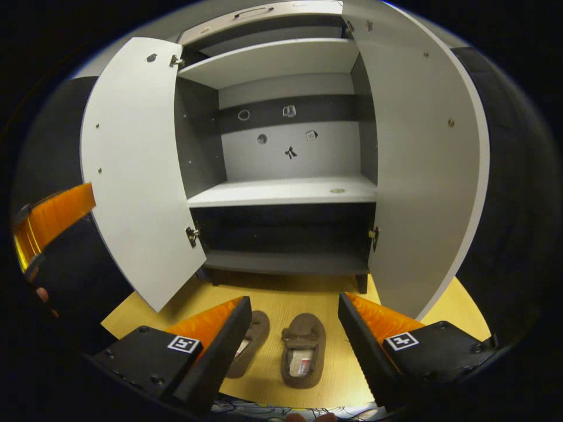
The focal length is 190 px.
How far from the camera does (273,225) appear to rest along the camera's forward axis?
2.219 feet

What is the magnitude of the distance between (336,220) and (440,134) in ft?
1.739

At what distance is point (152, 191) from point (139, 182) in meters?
0.042

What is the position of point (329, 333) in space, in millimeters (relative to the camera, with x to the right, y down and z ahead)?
(107, 324, 339)

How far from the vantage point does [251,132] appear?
24.27 inches

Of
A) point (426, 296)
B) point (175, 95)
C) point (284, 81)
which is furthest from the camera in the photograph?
point (284, 81)

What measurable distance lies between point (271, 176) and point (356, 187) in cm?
33.1

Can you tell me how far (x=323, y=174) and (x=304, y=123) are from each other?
0.695 feet

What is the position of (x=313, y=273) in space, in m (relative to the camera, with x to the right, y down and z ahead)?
(0.075, 0.169, 0.421)

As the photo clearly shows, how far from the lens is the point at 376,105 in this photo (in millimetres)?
266

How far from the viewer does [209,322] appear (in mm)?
97

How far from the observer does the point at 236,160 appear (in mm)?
669

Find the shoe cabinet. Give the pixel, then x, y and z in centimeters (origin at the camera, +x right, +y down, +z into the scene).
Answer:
(284,191), at (0.6, -5.5, 45.9)

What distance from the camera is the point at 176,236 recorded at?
1.327 feet

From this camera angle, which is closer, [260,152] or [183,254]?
[183,254]

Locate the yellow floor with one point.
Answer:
(336, 374)

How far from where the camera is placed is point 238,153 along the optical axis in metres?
0.658

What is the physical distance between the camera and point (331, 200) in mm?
398

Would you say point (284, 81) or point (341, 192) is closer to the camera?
point (341, 192)
